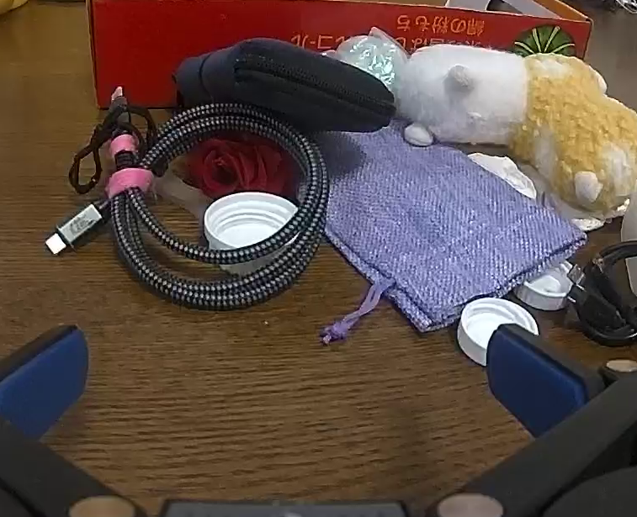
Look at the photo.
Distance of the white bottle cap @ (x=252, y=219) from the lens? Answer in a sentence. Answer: The distance from the camera to the white bottle cap @ (x=252, y=219) comes out to 0.249 metres.
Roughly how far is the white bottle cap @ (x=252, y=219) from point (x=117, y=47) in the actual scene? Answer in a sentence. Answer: From the white bottle cap @ (x=252, y=219) to point (x=117, y=47) it is 0.165 metres.
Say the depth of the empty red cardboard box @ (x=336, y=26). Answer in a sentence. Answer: Looking through the camera, the empty red cardboard box @ (x=336, y=26) is about 0.351 metres away.
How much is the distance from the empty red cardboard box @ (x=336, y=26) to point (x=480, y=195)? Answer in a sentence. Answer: As the crow flies, the empty red cardboard box @ (x=336, y=26) to point (x=480, y=195) is 0.144 metres.
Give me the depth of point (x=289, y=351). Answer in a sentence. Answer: From where the picture was taken, point (x=289, y=351) is about 0.220 metres away.
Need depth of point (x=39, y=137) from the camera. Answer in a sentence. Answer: In camera coordinates, point (x=39, y=137) has a depth of 0.324 metres.
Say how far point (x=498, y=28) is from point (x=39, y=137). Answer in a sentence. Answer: Between point (x=498, y=28) and point (x=39, y=137), the distance is 0.287 metres.
